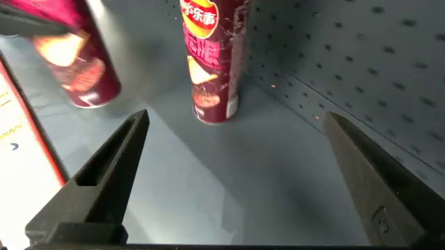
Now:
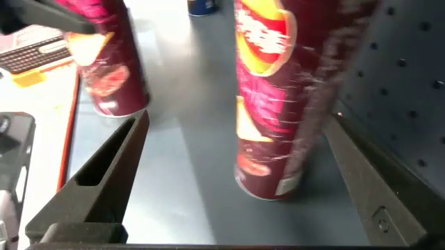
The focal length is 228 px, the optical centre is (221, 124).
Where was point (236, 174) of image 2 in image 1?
[196, 114]
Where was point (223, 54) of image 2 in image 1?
[147, 32]
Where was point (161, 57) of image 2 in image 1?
hidden
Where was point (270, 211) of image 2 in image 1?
[227, 131]
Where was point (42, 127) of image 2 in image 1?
out of view
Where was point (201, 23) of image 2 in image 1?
[114, 7]
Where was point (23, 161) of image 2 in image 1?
out of view
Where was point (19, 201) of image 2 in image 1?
out of view
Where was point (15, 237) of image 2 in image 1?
out of view
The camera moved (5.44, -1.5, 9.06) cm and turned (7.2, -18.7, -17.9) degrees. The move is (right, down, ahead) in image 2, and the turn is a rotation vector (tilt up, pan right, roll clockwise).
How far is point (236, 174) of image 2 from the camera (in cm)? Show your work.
In image 1: (196, 114)
Lens distortion: small
Corrected for the turn = (196, 114) rotated by (-7.2, 18.7, 17.9) degrees = (270, 147)
Parallax in x = 270 - 236 = 34 px
Pixels from centre = 270 - 221 = 49 px
Depth = (focal length × move right - pixels from centre × move ahead) / parallax = (228 × 5.44 - 49 × 9.06) / 34 = (1240.32 - 443.94) / 34 = 796.38 / 34 = 23.4 cm
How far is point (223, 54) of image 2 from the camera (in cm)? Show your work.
In image 1: (147, 32)
Lens distortion: small
Corrected for the turn = (147, 32) rotated by (-7.2, 18.7, 17.9) degrees = (249, 60)
Parallax in x = 249 - 223 = 26 px
Pixels from centre = 249 - 221 = 28 px
Depth = (focal length × move right - pixels from centre × move ahead) / parallax = (228 × 5.44 - 28 × 9.06) / 26 = (1240.32 - 253.68) / 26 = 986.64 / 26 = 37.9 cm
